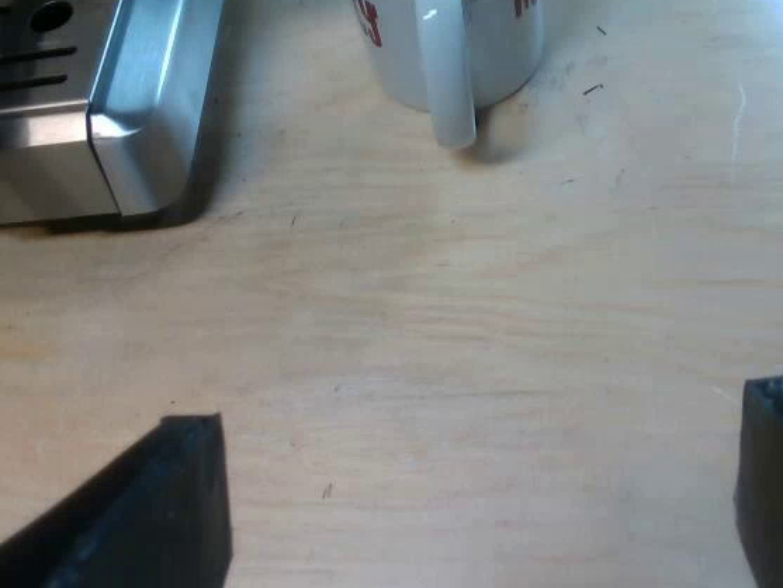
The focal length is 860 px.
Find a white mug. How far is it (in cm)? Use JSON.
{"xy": [450, 11], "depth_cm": 29.8}
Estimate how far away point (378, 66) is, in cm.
37.3
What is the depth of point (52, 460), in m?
0.308
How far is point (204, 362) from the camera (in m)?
0.323
